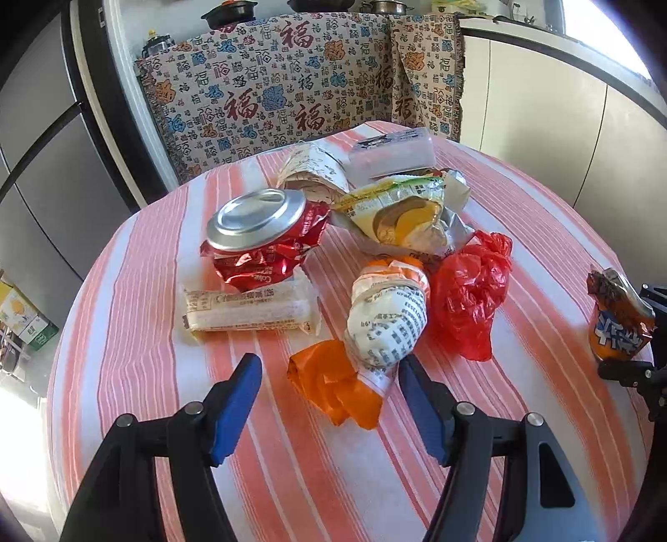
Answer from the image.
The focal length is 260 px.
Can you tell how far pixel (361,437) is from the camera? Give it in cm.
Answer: 11.3
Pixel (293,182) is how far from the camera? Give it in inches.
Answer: 8.0
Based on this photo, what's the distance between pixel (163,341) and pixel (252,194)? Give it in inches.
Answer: 4.9
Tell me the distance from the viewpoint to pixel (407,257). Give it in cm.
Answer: 14.2
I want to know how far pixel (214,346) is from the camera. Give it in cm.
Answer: 15.3
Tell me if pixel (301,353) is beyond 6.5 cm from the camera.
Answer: Yes
